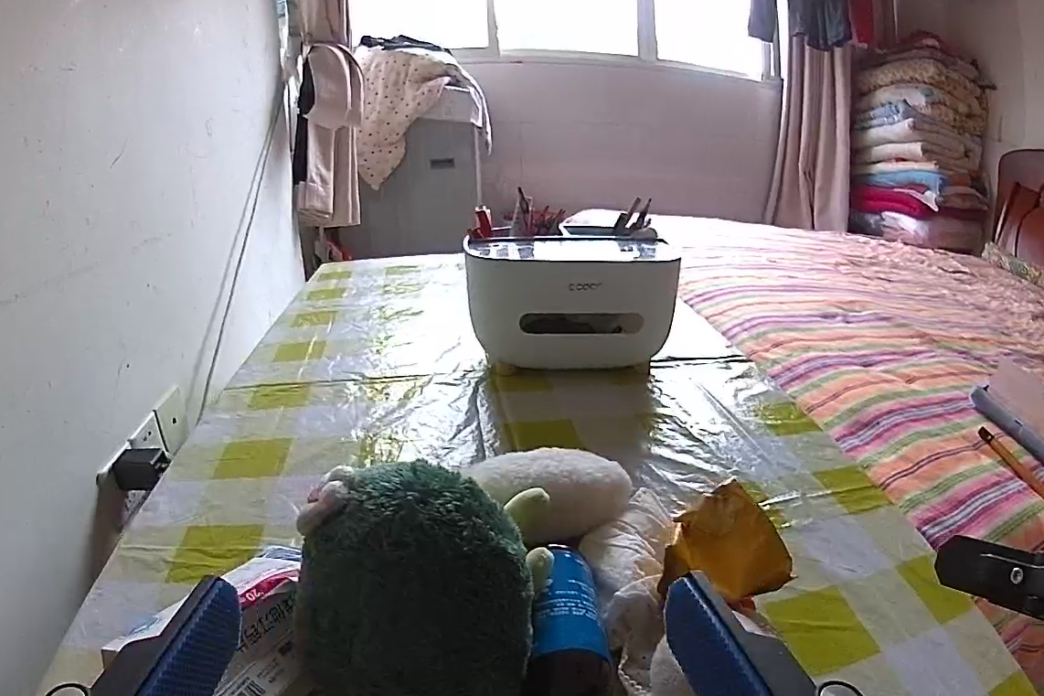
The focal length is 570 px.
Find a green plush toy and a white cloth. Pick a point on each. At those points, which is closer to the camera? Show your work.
Green plush toy: pixel (419, 577), depth ≈ 18.7 cm
White cloth: pixel (403, 78), depth ≈ 174.2 cm
Comparison: 18.7 < 174.2
Answer: green plush toy
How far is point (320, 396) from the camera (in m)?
0.515
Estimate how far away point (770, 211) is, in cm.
244.7
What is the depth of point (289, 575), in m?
0.251
